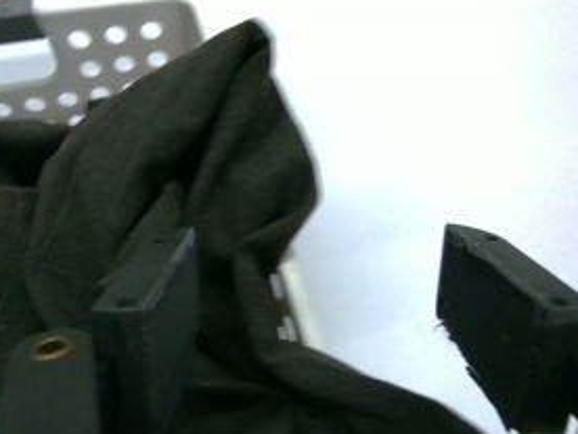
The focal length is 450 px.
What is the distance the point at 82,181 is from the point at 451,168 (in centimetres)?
21.7

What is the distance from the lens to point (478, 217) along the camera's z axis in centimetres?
26.1

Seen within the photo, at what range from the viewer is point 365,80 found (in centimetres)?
29.6

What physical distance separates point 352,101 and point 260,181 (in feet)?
0.606

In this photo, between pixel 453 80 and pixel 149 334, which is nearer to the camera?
pixel 149 334

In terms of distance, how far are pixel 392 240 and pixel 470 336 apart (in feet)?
0.528

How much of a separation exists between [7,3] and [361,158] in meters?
0.185

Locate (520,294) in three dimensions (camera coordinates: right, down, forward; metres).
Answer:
(0.037, 0.012, 0.073)

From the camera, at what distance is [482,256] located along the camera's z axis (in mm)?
84

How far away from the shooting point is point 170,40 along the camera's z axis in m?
0.195

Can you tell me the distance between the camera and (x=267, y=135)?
0.410ft

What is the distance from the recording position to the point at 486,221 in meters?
0.261

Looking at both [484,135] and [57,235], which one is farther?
[484,135]

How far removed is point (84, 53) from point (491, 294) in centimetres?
18.3

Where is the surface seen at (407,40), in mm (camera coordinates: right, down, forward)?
(82, -122, 317)

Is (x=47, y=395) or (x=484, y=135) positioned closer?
(x=47, y=395)

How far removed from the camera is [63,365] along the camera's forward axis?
0.061m

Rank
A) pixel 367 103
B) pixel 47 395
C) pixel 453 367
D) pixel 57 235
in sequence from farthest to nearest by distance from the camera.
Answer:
pixel 367 103 → pixel 453 367 → pixel 57 235 → pixel 47 395

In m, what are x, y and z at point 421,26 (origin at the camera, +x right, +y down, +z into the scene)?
(0.095, -0.136, 0.325)

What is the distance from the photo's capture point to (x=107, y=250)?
4.36 inches

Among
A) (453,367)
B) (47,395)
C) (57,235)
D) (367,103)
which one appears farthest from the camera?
(367,103)

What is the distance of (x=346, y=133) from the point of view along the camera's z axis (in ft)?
0.902

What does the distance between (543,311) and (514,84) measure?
28.9 centimetres
